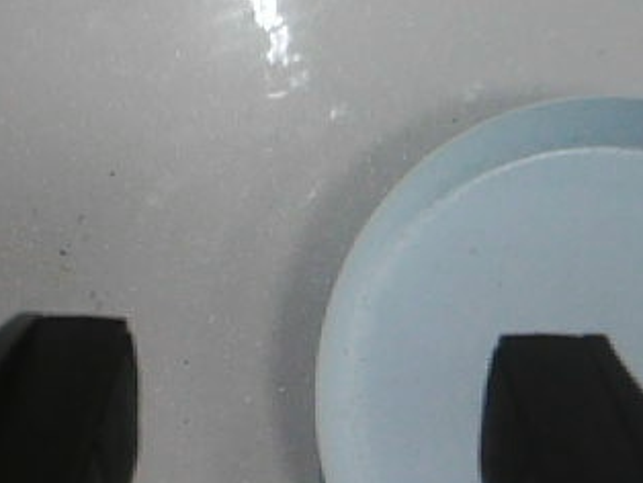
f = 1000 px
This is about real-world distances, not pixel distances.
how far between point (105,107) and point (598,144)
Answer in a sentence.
The distance from point (105,107) to point (598,144) is 6.4 inches.

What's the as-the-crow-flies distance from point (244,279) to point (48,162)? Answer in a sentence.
The straight-line distance between point (244,279) and point (48,162) is 2.9 inches.

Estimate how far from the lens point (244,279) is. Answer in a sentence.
Point (244,279) appears at a camera distance of 12.4 inches.

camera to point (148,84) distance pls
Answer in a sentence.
The estimated depth of point (148,84) from the camera is 12.9 inches.

